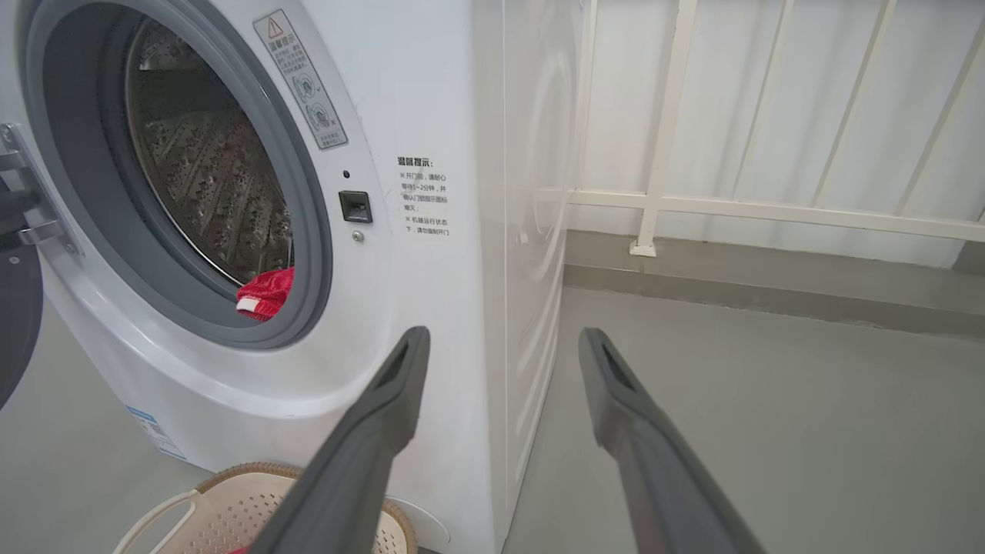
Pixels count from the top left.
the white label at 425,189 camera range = 0.234 metres
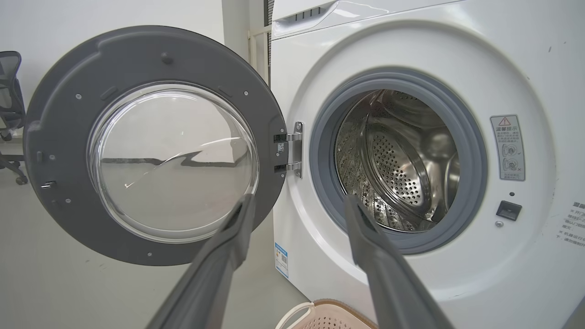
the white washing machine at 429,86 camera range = 0.327 metres
